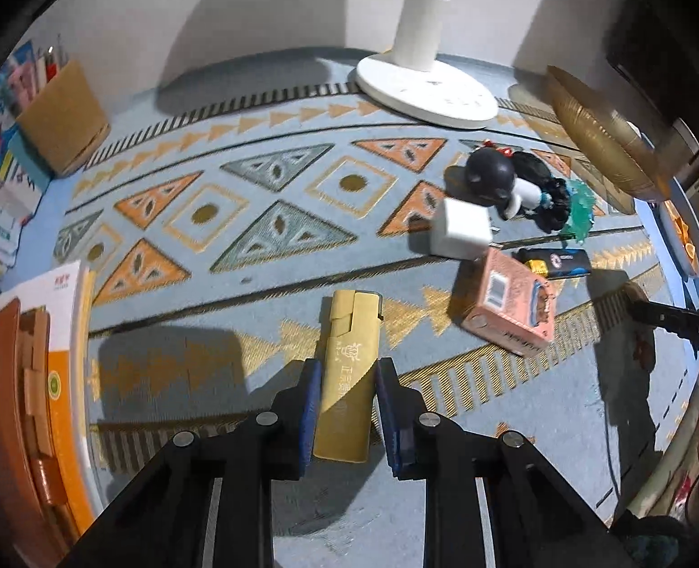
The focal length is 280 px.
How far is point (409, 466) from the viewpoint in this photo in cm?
6.1

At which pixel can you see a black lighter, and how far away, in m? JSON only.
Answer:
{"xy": [555, 263], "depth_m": 0.157}

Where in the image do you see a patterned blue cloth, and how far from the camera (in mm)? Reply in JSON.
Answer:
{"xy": [178, 310], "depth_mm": 134}

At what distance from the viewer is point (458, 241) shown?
5.57 inches

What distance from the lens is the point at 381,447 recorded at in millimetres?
117

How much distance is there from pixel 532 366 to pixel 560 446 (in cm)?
6.3

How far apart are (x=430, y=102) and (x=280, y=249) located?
19.2 cm

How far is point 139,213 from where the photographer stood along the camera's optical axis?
157 millimetres

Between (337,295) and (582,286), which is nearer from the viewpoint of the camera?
(337,295)

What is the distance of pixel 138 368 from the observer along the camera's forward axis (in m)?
0.118

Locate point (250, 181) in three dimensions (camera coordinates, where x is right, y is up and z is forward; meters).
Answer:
(-0.067, 0.071, 0.172)

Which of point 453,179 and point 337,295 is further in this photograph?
point 453,179

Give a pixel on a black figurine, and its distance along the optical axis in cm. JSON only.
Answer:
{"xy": [498, 177], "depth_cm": 15.7}

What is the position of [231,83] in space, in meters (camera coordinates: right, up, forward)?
(-0.129, 0.225, 0.229)

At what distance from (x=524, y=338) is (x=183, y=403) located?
0.611 ft

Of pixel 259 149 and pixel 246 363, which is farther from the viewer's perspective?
pixel 259 149

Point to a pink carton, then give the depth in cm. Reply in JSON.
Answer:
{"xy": [507, 301], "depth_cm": 13.1}

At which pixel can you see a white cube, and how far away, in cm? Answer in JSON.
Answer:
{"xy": [460, 229], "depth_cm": 13.7}

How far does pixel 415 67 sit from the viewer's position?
232 mm

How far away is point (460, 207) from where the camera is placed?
14.3cm

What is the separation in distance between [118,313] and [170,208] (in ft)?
0.261

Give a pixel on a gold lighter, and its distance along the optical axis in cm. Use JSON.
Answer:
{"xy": [347, 369], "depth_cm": 11.2}

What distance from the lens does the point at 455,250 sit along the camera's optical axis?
0.149 meters
